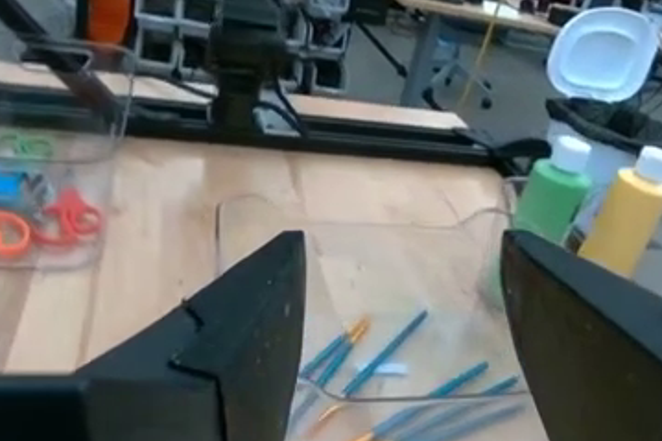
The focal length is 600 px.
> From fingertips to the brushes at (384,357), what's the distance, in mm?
~379 mm.
